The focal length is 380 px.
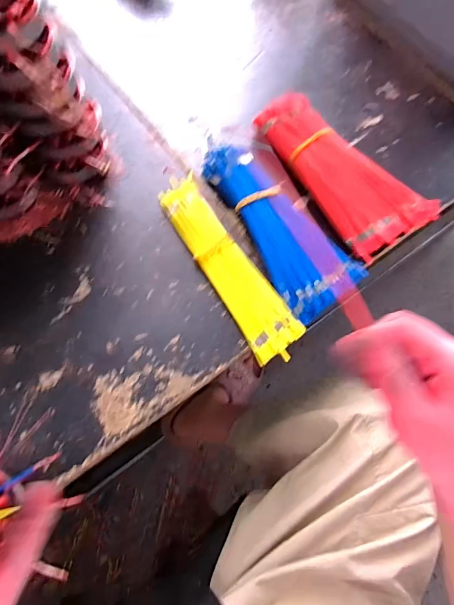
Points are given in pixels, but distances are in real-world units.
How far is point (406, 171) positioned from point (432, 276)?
67.0cm

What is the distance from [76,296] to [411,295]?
3.184 ft

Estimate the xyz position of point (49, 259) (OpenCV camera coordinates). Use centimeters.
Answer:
(-20.5, -4.9, 44.8)

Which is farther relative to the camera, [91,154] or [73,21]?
[73,21]

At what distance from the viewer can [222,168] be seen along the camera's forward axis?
47.7 centimetres

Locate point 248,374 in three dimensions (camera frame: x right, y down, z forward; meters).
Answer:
(0.043, 0.144, 0.769)

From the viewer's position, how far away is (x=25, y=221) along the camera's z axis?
46.3 centimetres

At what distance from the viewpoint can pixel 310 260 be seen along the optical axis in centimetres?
45.6

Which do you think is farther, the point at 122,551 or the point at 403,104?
the point at 122,551

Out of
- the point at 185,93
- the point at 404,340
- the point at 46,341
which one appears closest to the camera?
the point at 404,340

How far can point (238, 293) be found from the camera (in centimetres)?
44.0

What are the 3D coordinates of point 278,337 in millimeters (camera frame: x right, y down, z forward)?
(56, 38, 423)

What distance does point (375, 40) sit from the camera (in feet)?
2.22

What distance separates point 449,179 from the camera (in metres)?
0.57

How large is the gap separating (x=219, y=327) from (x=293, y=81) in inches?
17.17

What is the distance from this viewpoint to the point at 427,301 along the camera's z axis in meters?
1.13

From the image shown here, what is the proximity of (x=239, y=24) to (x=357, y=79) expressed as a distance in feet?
0.73

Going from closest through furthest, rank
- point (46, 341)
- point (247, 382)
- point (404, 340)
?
point (404, 340) < point (46, 341) < point (247, 382)

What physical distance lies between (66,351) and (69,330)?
0.081 feet

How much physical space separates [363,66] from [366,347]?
57.5cm

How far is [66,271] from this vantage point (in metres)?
0.44

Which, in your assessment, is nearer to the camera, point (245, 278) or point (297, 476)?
point (245, 278)

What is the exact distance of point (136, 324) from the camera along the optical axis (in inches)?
16.68
